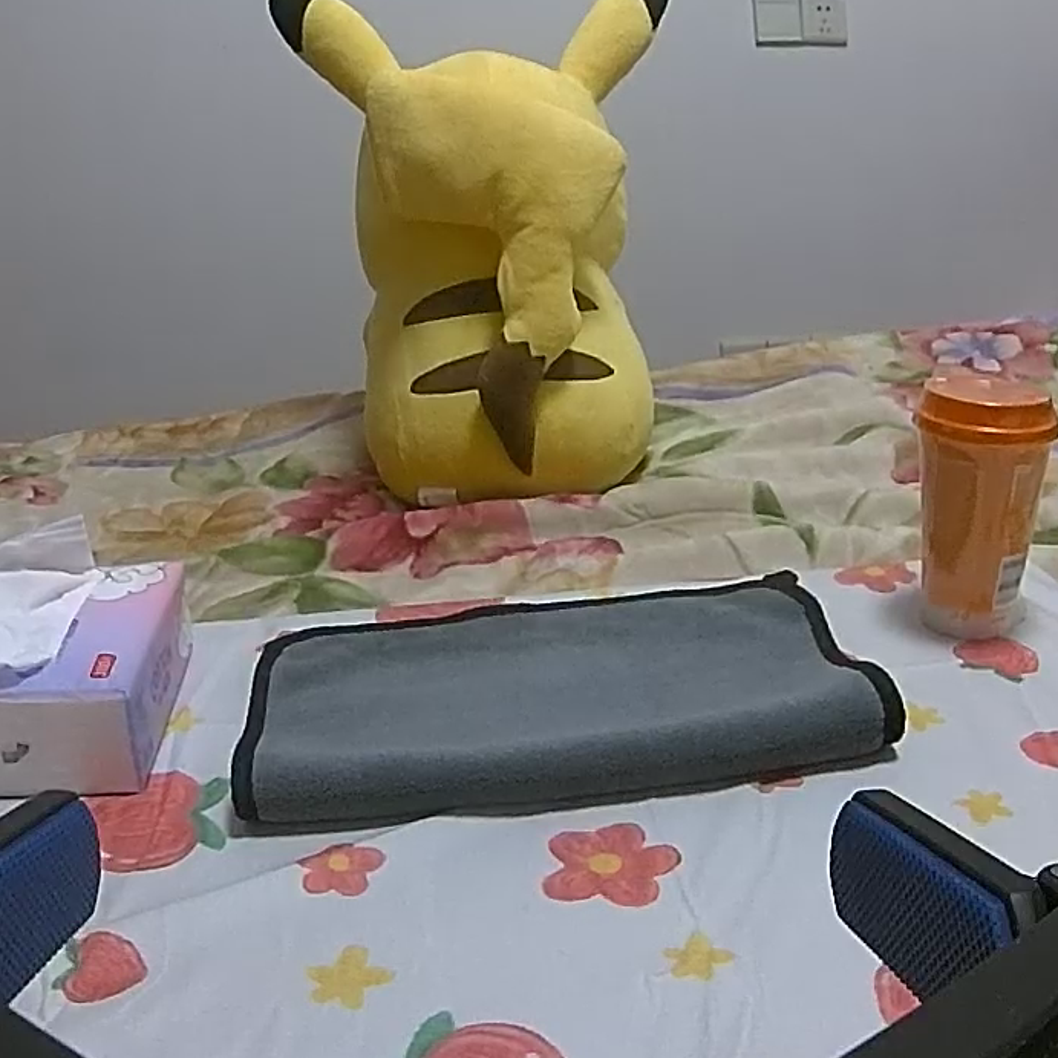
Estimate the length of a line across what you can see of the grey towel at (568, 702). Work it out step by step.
Real size: about 29.6 cm
Opposite edges: (240, 741), (879, 667)
Size in the image = sqrt((879 - 240)^2 + (741 - 667)^2) = 643 px
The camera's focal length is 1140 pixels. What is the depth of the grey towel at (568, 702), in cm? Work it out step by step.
Depth = focal length * real size / size in the image = 1140 * 29.6 / 643 = 52.5 cm
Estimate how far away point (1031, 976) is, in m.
0.075
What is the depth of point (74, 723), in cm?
49.2
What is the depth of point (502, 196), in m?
0.804
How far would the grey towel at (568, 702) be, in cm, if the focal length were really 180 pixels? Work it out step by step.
Depth = focal length * real size / size in the image = 180 * 29.6 / 643 = 8.3 cm
